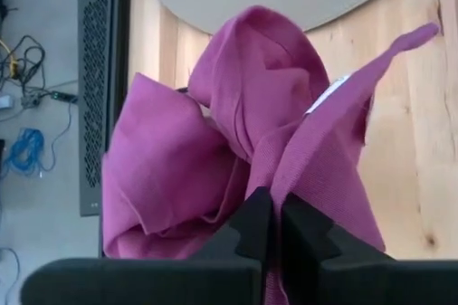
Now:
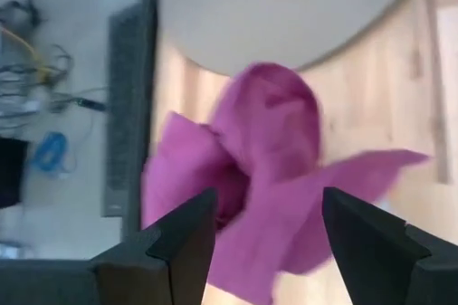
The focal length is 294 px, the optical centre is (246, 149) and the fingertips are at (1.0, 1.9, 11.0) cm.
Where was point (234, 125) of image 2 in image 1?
[222, 85]
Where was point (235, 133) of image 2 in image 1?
[225, 97]
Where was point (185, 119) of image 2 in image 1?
[156, 83]
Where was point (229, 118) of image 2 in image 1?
[214, 76]
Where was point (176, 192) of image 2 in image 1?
[141, 181]
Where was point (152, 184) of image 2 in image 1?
[109, 171]
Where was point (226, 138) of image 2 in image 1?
[212, 105]
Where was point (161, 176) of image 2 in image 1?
[122, 160]
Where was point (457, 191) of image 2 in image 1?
out of view
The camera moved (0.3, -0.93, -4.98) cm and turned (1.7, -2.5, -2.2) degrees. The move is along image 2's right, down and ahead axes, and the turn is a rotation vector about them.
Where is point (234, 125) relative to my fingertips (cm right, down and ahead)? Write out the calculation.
Same point in image 1: (222, 85)
Lens distortion: small
Without the rotation = (222, 85) rotated by (-1.7, 2.5, 2.2) degrees = (237, 94)
Disparity in y = 94 - 125 = -31 px
Pixels from centre = 94 - 149 = -55 px
Depth = (focal length * move down - pixels from centre * move ahead) / disparity = (294 * (-0.93) - (-55) * (-4.98)) / (-31) = (-273.42 - 273.9) / (-31) = -547.32 / (-31) = 17.7 cm
Right of the camera = (x - centre x) * depth / focal length = (234 - 246) * 17.7 / 294 = -0.7 cm
Down from the camera = (y - centre y) * depth / focal length = (125 - 149) * 17.7 / 294 = -1.4 cm
Offset = (right, down, depth) - fingertips = (-0.7, -1.4, 17.7) - (1.0, 1.9, 11.0) = (-1.7, -3.3, 6.7) cm
Between the fingers? no
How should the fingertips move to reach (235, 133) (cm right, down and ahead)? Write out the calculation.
Same point in image 1: (225, 97)
Lens distortion: small
Without the rotation = (225, 97) rotated by (-1.7, 2.5, 2.2) degrees = (240, 106)
Disparity in y = 106 - 133 = -27 px
Pixels from centre = 106 - 149 = -43 px
Depth = (focal length * move down - pixels from centre * move ahead) / disparity = (294 * (-0.93) - (-43) * (-4.98)) / (-27) = (-273.42 - 214.14) / (-27) = -487.56 / (-27) = 18.1 cm
Right of the camera = (x - centre x) * depth / focal length = (235 - 246) * 18.1 / 294 = -0.7 cm
Down from the camera = (y - centre y) * depth / focal length = (133 - 149) * 18.1 / 294 = -1.0 cm
Offset = (right, down, depth) - fingertips = (-0.7, -1.0, 18.1) - (1.0, 1.9, 11.0) = (-1.7, -2.9, 7.1) cm
Between the fingers? no
